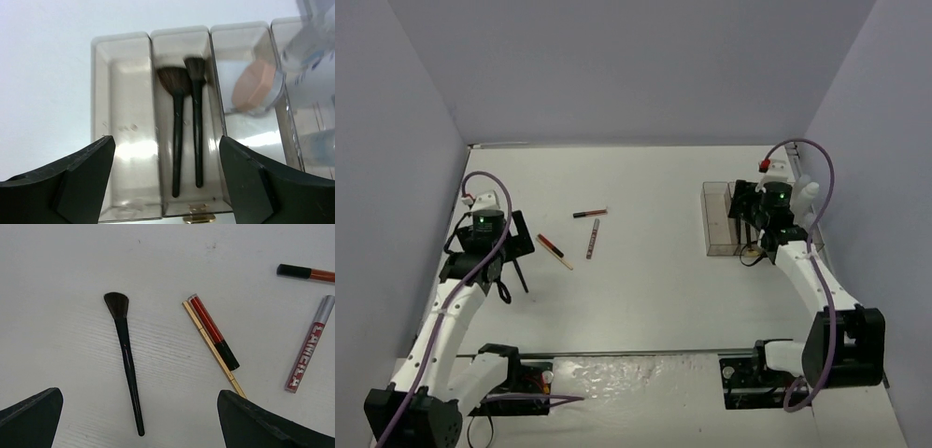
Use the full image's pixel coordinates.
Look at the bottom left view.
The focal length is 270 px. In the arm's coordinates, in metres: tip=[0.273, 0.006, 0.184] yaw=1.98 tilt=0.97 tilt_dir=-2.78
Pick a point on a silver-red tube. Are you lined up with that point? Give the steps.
Silver-red tube: pixel (308, 355)
Going straight down, the gripper lands at: (136, 390)
Offset right in the image ~ 0.209 m
Offset up in the image ~ 0.044 m
Image right, in the arm's axes = (cos(yaw), sin(yaw)) = (cos(1.98), sin(1.98)) = (-0.398, 0.917)
Image up, in the arm's axes = (-sin(yaw), cos(yaw)) = (-0.917, -0.398)
Move = offset right * image right + offset up * image up = 0.209 * (-0.398, 0.917) + 0.044 * (-0.917, -0.398) = (-0.124, 0.174) m
Target = tip + move = (0.273, 0.006) + (-0.124, 0.174) = (0.149, 0.180) m
Distance to move = sqrt((-0.124)**2 + 0.174**2) = 0.214 m
Lined up (within 0.02 m)? 0.214 >= 0.02, so no
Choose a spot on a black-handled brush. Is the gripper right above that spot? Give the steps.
Black-handled brush: pixel (128, 363)
Going straight down, the gripper lands at: (136, 390)
Offset right in the image ~ -0.009 m
Offset up in the image ~ 0.032 m
Image right, in the arm's axes = (cos(yaw), sin(yaw)) = (cos(1.98), sin(1.98)) = (-0.398, 0.917)
Image up, in the arm's axes = (-sin(yaw), cos(yaw)) = (-0.917, -0.398)
Move = offset right * image right + offset up * image up = -0.009 * (-0.398, 0.917) + 0.032 * (-0.917, -0.398) = (-0.026, -0.021) m
Target = tip + move = (0.273, 0.006) + (-0.026, -0.021) = (0.247, -0.015) m
Distance to move = sqrt((-0.026)**2 + (-0.021)**2) = 0.033 m
Lined up (within 0.02 m)? 0.033 >= 0.02, so no
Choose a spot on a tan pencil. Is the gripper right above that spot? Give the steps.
Tan pencil: pixel (211, 347)
Going straight down, the gripper lands at: (136, 390)
Offset right in the image ~ 0.090 m
Offset up in the image ~ 0.052 m
Image right, in the arm's axes = (cos(yaw), sin(yaw)) = (cos(1.98), sin(1.98)) = (-0.398, 0.917)
Image up, in the arm's axes = (-sin(yaw), cos(yaw)) = (-0.917, -0.398)
Move = offset right * image right + offset up * image up = 0.090 * (-0.398, 0.917) + 0.052 * (-0.917, -0.398) = (-0.084, 0.062) m
Target = tip + move = (0.273, 0.006) + (-0.084, 0.062) = (0.189, 0.068) m
Distance to move = sqrt((-0.084)**2 + 0.062**2) = 0.104 m
Lined up (within 0.02 m)? 0.104 >= 0.02, so no
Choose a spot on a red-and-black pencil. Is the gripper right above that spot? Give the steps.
Red-and-black pencil: pixel (213, 332)
Going straight down, the gripper lands at: (136, 390)
Offset right in the image ~ 0.092 m
Offset up in the image ~ 0.070 m
Image right, in the arm's axes = (cos(yaw), sin(yaw)) = (cos(1.98), sin(1.98)) = (-0.398, 0.917)
Image up, in the arm's axes = (-sin(yaw), cos(yaw)) = (-0.917, -0.398)
Move = offset right * image right + offset up * image up = 0.092 * (-0.398, 0.917) + 0.070 * (-0.917, -0.398) = (-0.101, 0.057) m
Target = tip + move = (0.273, 0.006) + (-0.101, 0.057) = (0.172, 0.063) m
Distance to move = sqrt((-0.101)**2 + 0.057**2) = 0.116 m
Lined up (within 0.02 m)? 0.116 >= 0.02, so no
